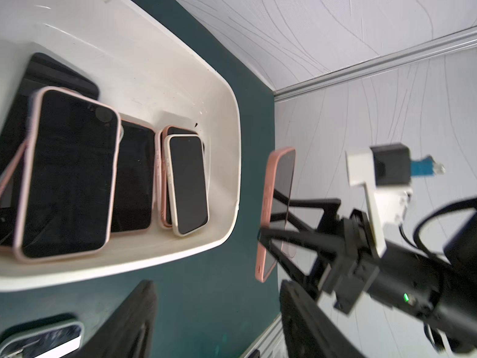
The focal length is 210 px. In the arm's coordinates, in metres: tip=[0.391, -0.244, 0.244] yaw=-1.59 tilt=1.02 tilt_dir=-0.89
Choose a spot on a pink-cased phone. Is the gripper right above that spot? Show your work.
Pink-cased phone: at (37, 96)
Spot straight below the gripper: (81, 245)
Offset right in the image ~ -0.042 m
Offset up in the image ~ 0.129 m
Image right, in the arm's axes = (cos(yaw), sin(yaw)) = (cos(-1.59), sin(-1.59)) = (-0.019, -1.000)
Image up, in the arm's axes = (-sin(yaw), cos(yaw)) = (1.000, -0.019)
Move = offset right * image right + offset up * image up = -0.042 * (-0.019, -1.000) + 0.129 * (1.000, -0.019) = (0.130, 0.040) m
New position = tip + move = (0.391, -0.244) + (0.130, 0.040) = (0.521, -0.204) m
Distance to move = sqrt(0.130**2 + 0.040**2) = 0.136 m
Lined up (within 0.02 m)? 0.136 >= 0.02, so no
